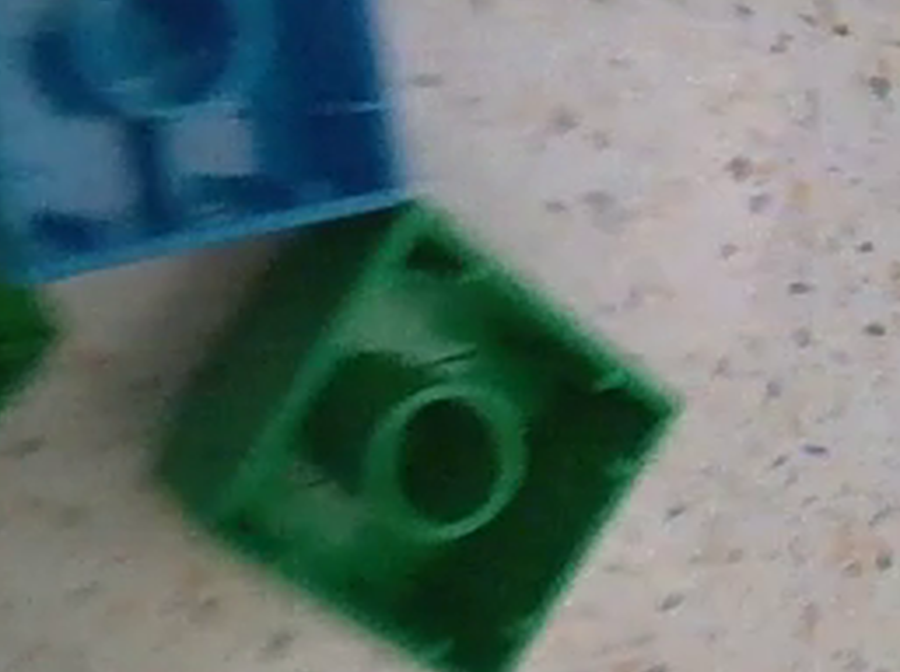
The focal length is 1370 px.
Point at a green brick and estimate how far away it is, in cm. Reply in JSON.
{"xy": [400, 428], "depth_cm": 12.0}
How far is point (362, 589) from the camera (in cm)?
11.5
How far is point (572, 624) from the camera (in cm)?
14.5
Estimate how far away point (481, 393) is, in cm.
11.2
